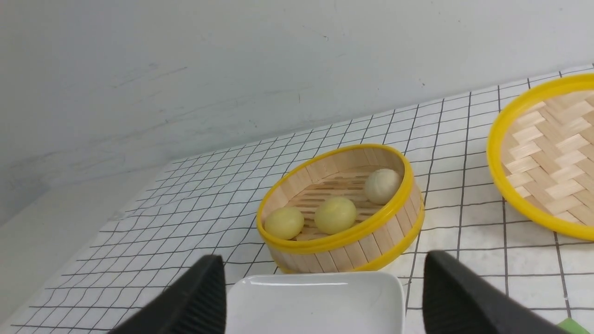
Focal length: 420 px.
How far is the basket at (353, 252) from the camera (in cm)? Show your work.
Real size ≈ 20.4 cm
Edges: (267, 244), (417, 185)
Size in pixels = √((417 - 267)² + (244 - 185)²) = 161 px
Depth = focal length · real size / size in pixels = 420 · 20.4 / 161 = 53.2 cm
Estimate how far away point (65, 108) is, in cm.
122.6
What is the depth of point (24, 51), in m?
1.144
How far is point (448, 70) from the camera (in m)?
0.788
